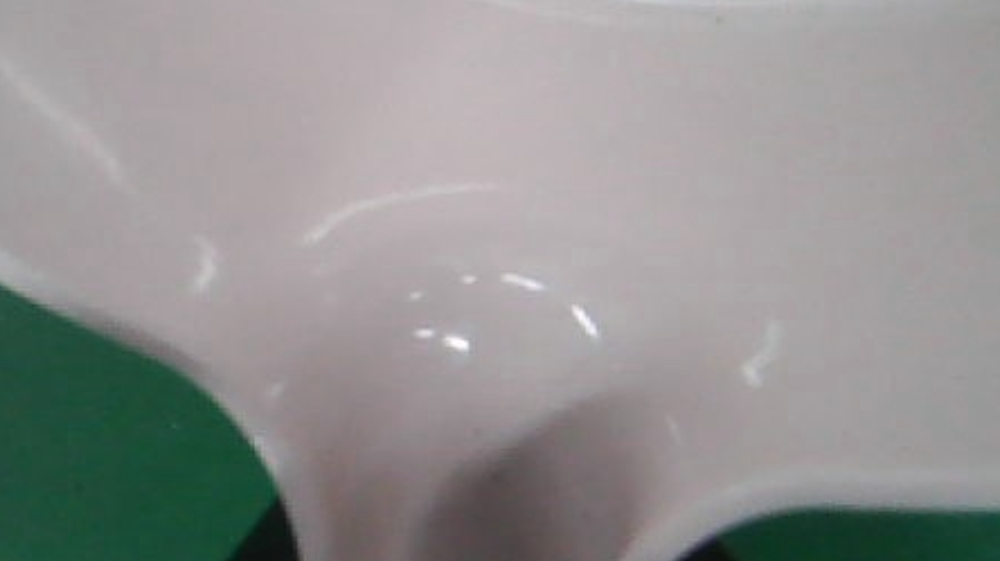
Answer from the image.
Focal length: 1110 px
claw alignment to the dustpan at column 523, row 185 (cm)	right by 1, then up by 4
